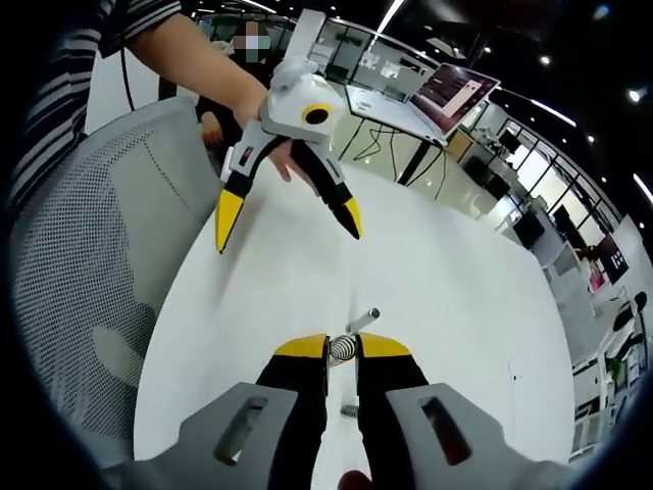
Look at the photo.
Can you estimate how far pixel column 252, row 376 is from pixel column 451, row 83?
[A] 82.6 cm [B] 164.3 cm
[A]
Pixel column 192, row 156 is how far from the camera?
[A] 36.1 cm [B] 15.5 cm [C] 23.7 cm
[C]
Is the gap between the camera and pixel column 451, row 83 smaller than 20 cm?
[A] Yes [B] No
[B]
